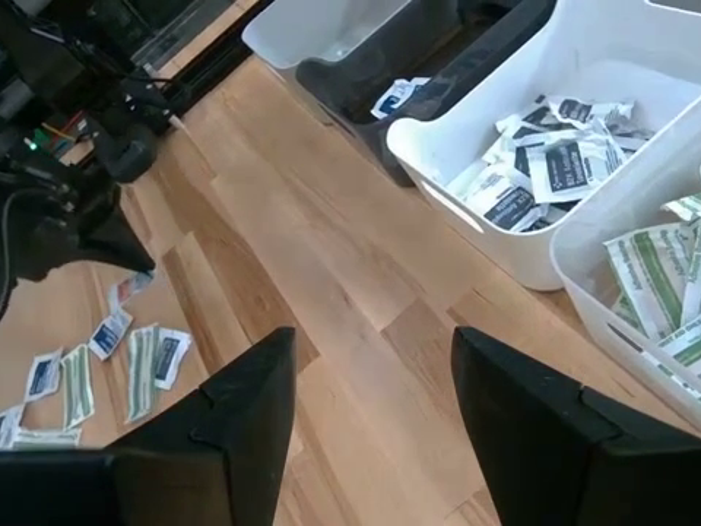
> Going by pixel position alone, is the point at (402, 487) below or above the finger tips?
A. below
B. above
A
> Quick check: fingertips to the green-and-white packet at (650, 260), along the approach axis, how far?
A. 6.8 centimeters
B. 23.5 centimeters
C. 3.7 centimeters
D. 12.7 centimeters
D
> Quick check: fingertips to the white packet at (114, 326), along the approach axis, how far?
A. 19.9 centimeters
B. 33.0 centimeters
B
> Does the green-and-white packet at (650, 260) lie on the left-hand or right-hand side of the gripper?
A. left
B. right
B
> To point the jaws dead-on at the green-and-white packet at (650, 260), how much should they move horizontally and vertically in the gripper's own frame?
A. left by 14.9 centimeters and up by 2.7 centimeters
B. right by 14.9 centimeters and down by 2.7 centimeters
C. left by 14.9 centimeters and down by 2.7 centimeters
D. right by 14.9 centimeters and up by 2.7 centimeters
B
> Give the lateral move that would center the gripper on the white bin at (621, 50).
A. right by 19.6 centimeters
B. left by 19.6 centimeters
A
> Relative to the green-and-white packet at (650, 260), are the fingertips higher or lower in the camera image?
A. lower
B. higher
A
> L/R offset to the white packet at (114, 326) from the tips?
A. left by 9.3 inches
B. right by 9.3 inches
A
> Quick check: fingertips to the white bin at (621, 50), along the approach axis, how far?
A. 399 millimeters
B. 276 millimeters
B
